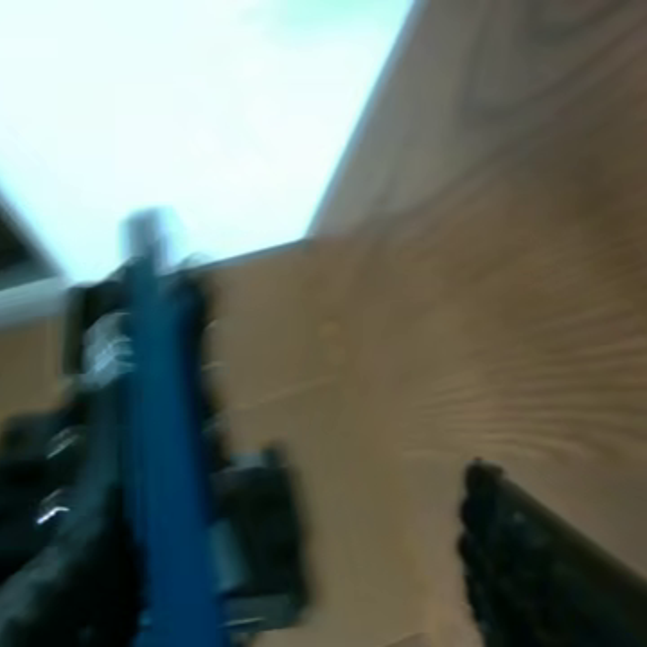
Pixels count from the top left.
[INFO] side shift to align with the phone near x=171, y=469: Left by 2 cm.
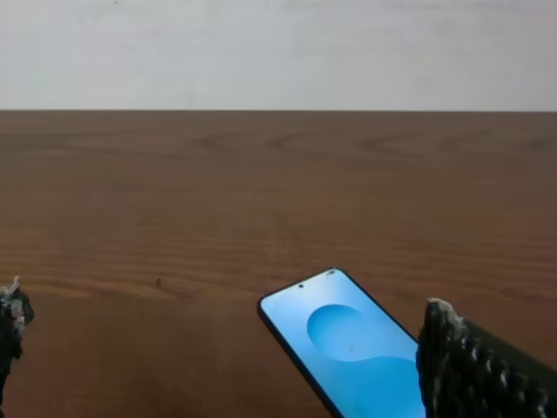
[INFO] side shift to align with the phone near x=355, y=348: Right by 8 cm.
